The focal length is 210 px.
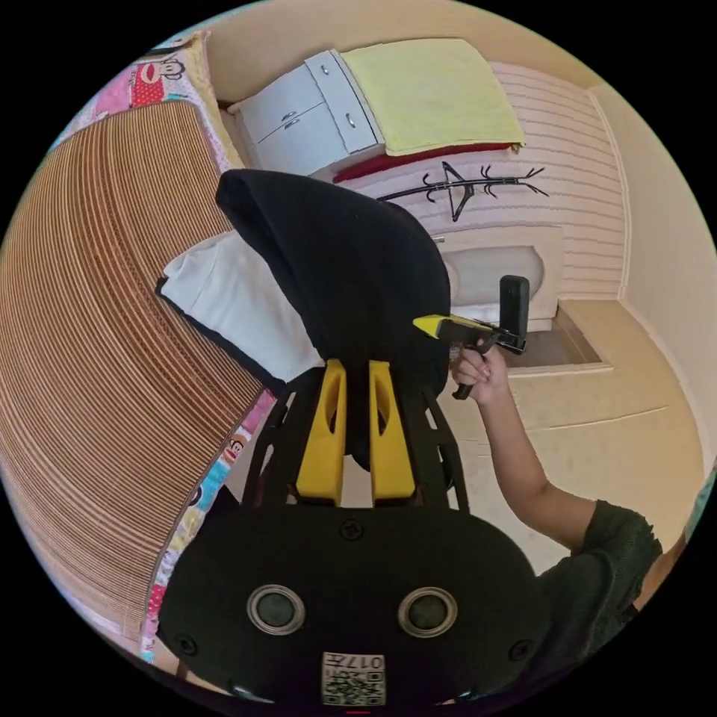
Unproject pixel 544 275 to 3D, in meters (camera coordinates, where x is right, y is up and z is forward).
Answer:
(1.434, 0.706, 1.204)

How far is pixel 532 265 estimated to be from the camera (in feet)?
3.935

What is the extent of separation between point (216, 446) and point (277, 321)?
0.764 ft

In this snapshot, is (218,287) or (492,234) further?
(492,234)

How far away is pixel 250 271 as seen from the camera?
26.6 cm

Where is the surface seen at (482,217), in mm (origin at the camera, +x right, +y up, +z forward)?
(830, 1022, 1105)

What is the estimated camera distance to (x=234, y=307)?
26.3cm

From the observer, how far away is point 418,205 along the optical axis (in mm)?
1158

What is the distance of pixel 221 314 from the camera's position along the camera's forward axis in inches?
10.18

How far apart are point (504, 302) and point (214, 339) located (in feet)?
1.420

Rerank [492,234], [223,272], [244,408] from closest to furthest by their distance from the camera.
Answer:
[223,272] → [244,408] → [492,234]

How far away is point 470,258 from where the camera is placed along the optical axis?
1.348 meters

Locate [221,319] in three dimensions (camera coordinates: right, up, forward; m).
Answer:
(-0.206, 0.066, 0.261)

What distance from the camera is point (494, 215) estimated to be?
3.494ft

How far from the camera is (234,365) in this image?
33.3 cm

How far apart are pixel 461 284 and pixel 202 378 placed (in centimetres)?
175.2

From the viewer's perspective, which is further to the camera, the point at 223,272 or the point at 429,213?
the point at 429,213

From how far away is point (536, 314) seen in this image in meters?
1.345

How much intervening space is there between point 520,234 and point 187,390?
1.910 metres

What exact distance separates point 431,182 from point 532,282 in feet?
3.525

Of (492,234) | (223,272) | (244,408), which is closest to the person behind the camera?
(223,272)

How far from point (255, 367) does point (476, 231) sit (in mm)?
1619

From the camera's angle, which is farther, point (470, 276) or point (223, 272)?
point (470, 276)
